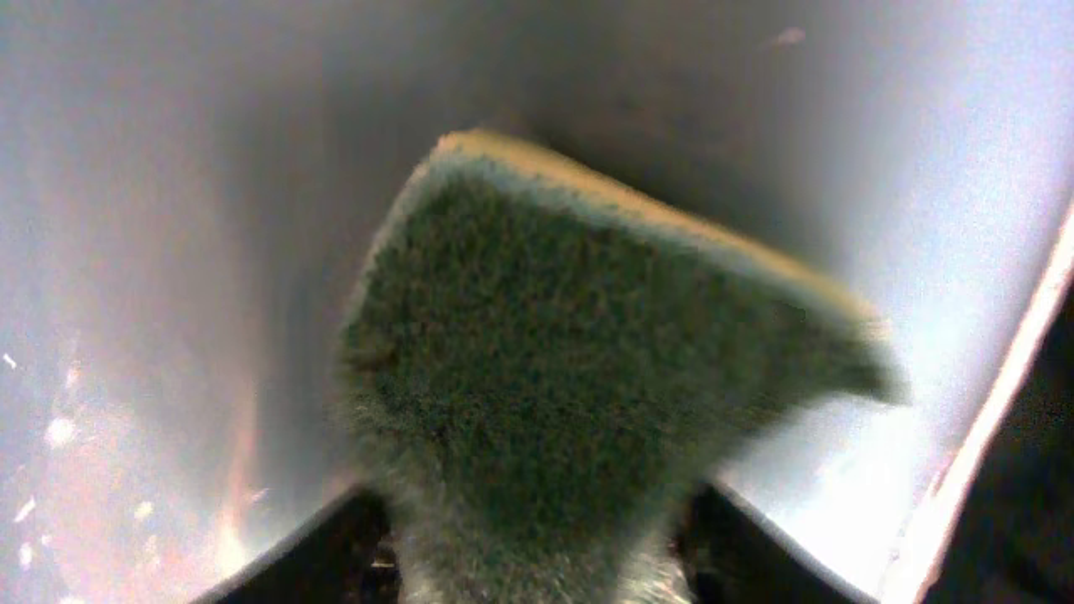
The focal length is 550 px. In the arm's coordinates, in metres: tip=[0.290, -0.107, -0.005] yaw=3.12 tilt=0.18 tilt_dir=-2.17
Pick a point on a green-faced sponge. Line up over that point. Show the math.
Green-faced sponge: pixel (571, 369)
Where the gripper would land: (535, 495)
Gap right in the picture ≈ 0.003 m
Gap up in the picture ≈ 0.029 m
Picture right, in the arm's axes = (cos(yaw), sin(yaw)) = (cos(3.12), sin(3.12)) = (-1.000, 0.022)
Picture up, in the arm's axes = (-sin(yaw), cos(yaw)) = (-0.022, -1.000)
Move = gap right · picture right + gap up · picture up = 0.003 · (-1.000, 0.022) + 0.029 · (-0.022, -1.000) = (-0.004, -0.029) m
Target = tip + move = (0.290, -0.107) + (-0.004, -0.029) = (0.286, -0.136) m
Length of the move = √((-0.004)² + (-0.029)²) = 0.029 m
Already lined up (within 0.02 m)? 0.029 ≥ 0.02, so no
